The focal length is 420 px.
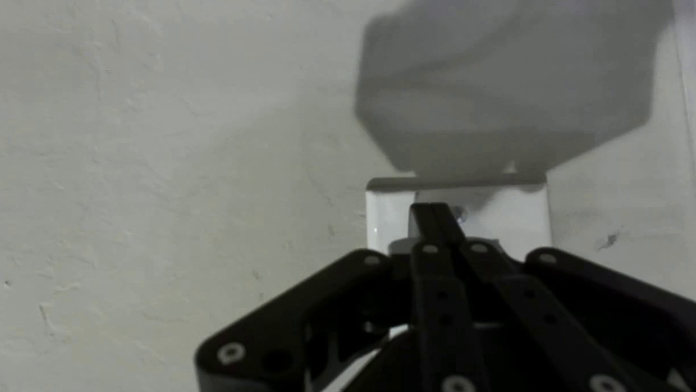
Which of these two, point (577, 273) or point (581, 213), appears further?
point (581, 213)

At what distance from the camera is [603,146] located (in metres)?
0.19

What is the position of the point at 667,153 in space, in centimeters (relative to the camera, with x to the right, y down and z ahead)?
(14.6, -1.9, 18.9)

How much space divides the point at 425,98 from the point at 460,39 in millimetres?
34

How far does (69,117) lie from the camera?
0.670 feet

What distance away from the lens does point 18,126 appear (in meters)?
0.20

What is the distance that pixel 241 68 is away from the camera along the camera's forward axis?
0.20m

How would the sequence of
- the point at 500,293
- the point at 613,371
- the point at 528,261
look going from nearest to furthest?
the point at 613,371
the point at 500,293
the point at 528,261

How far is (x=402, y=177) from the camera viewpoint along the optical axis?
7.66 inches

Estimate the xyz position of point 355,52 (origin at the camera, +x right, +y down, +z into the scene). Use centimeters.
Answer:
(0.4, -7.0, 20.4)

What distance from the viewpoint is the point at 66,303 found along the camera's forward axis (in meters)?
0.19

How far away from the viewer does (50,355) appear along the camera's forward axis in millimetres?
189

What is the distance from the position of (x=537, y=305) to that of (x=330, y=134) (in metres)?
0.13

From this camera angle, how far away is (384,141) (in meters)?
0.20

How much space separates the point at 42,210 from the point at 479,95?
8.33 inches

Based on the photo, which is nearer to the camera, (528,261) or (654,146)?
(528,261)

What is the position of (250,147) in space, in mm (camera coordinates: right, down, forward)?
(-46, -23, 199)

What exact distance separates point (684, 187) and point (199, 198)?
8.70 inches

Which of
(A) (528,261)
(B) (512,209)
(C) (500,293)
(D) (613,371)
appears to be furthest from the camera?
(B) (512,209)

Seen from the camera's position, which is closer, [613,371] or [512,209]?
[613,371]

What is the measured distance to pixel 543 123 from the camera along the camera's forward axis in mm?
195

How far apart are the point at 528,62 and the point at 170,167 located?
6.97 inches

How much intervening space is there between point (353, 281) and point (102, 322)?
14.1 cm
